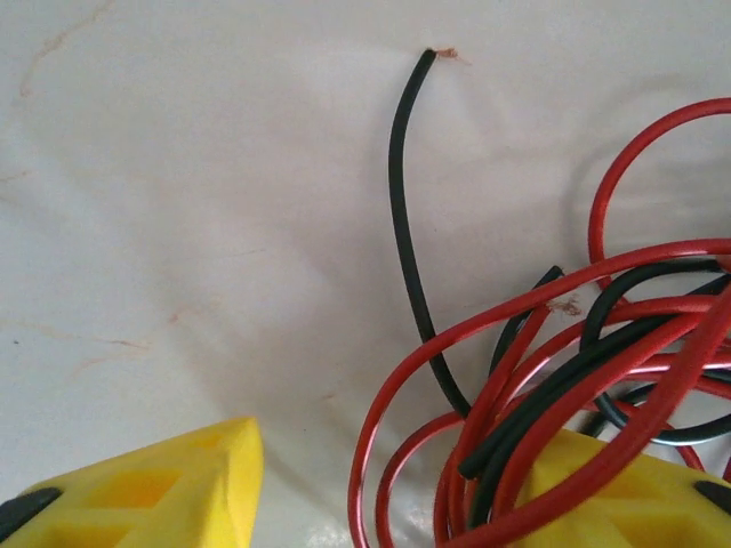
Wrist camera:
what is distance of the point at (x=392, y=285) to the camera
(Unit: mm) About 110 mm.
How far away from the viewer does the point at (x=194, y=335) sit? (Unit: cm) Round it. Estimated at 11 cm.
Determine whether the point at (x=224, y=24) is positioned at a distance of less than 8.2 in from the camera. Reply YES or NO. YES.
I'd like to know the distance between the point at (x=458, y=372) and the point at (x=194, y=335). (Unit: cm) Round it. The distance is about 7 cm.
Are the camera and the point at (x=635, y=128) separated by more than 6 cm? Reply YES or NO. YES.
